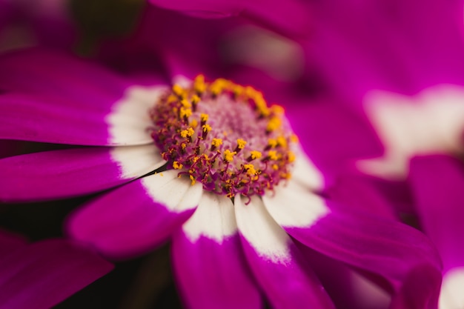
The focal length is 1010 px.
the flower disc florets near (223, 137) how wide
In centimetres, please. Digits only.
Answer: 1.1
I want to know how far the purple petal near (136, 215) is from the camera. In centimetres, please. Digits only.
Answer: 6.6
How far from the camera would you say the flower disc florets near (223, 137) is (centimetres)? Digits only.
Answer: 7.5
